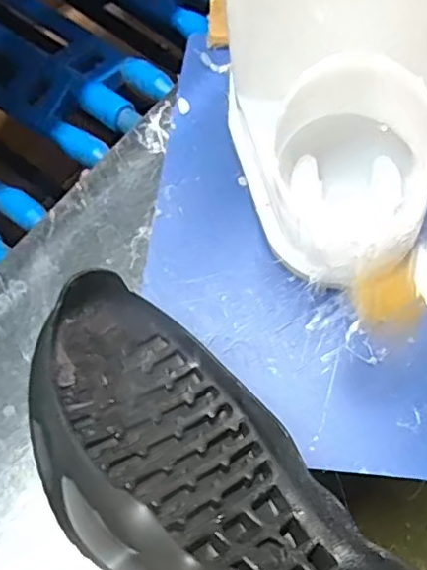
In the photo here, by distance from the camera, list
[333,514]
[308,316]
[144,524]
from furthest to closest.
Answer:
[308,316], [333,514], [144,524]

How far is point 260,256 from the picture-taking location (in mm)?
392

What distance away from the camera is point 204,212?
1.351 feet

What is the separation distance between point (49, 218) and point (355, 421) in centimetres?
24.1

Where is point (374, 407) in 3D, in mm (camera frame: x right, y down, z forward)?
(96, 72, 340)

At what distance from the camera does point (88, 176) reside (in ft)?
1.442

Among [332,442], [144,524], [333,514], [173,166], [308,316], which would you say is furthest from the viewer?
[173,166]

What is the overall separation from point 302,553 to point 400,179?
221 mm

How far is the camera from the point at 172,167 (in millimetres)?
430

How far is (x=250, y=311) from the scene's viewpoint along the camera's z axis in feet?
1.237

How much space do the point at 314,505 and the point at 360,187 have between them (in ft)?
0.623

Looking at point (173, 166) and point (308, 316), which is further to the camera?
point (173, 166)

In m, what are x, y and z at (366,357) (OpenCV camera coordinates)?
(0.093, 0.044, 0.354)

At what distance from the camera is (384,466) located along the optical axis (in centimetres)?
32.0

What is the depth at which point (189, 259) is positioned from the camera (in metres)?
0.397

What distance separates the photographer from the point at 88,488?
0.825 ft

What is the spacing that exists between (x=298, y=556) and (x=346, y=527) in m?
0.028

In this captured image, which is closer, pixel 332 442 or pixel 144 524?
pixel 144 524

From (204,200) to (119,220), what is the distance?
2.25 inches

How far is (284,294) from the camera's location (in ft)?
1.246

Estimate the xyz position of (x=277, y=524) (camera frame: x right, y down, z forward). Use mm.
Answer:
(31, 118, 278)

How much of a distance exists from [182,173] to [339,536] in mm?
261
